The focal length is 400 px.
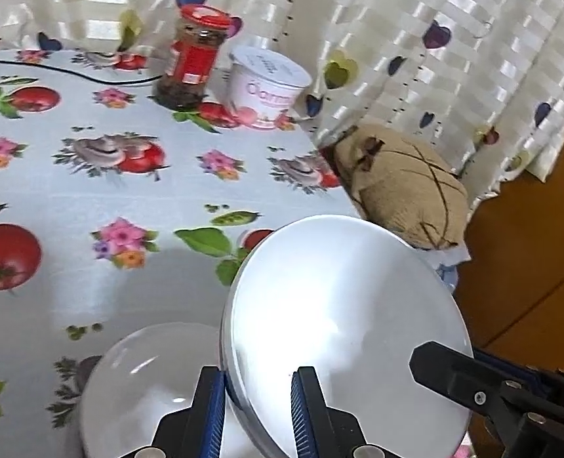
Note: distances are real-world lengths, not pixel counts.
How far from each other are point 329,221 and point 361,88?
60.5 centimetres

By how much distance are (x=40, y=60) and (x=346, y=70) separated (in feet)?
1.668

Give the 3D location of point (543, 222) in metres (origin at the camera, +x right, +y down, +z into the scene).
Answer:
(0.641, -0.036, 0.842)

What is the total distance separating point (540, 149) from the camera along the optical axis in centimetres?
81.8

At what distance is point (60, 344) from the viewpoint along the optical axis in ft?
0.767

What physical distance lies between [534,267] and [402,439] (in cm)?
91.4

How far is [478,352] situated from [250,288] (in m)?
0.104

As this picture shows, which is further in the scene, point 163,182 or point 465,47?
point 465,47

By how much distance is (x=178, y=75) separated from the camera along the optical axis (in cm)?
46.6

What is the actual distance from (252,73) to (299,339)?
40.1 cm

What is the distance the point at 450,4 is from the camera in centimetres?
65.1

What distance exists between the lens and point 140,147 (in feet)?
1.366

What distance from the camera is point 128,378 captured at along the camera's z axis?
0.174m

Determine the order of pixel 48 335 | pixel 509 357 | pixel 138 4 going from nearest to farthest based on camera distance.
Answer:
pixel 48 335, pixel 138 4, pixel 509 357

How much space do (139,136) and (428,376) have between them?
15.38 inches

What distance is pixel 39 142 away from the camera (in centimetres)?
35.9

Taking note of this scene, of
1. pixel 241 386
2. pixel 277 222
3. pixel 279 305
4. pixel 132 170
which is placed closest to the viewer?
pixel 241 386

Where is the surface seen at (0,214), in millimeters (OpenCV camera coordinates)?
(-234, -19, 279)

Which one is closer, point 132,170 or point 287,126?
point 132,170

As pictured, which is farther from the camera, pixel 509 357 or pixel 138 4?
pixel 509 357

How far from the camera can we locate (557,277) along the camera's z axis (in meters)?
0.805

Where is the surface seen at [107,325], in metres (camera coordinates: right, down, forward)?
(-0.123, 0.066, 0.259)

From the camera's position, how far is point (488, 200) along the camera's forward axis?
3.189ft
